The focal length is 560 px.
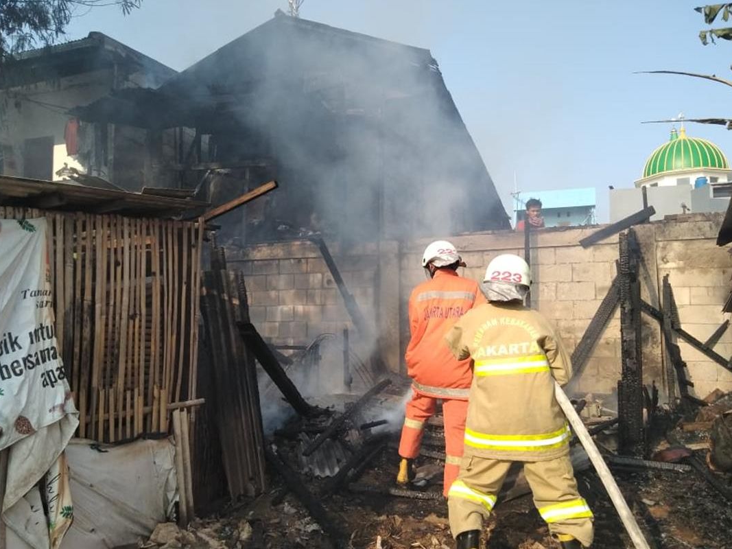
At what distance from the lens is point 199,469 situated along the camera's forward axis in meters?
4.79

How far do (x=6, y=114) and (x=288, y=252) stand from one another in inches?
413

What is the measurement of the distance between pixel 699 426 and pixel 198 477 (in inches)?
229

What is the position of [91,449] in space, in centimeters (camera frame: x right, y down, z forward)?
(-195, 124, 394)

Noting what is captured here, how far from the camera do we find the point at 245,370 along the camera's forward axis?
5.27m

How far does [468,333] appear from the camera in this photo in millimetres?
3496

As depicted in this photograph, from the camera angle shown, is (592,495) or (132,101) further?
(132,101)

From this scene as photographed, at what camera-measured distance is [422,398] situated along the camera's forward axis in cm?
462

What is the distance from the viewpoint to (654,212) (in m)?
8.22

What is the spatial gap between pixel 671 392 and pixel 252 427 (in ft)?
19.0

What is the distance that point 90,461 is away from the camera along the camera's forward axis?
3.93 meters

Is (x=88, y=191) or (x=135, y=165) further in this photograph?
(x=135, y=165)

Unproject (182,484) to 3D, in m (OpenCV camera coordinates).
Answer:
(-1.47, 1.68, 4.45)

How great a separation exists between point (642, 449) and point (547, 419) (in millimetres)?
3424

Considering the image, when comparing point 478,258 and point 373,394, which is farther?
point 478,258

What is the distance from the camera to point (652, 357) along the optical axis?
25.6 feet

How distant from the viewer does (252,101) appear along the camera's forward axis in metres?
11.3

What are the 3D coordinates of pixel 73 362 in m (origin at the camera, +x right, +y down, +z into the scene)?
(-2.06, 0.62, 3.90)

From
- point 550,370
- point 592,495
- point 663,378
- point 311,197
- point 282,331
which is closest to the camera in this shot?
point 550,370

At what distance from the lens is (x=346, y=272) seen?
382 inches

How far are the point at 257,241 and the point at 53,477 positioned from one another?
799cm

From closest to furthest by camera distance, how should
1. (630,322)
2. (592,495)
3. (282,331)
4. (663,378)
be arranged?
(592,495)
(630,322)
(663,378)
(282,331)

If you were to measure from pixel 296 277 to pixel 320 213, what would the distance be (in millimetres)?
2284
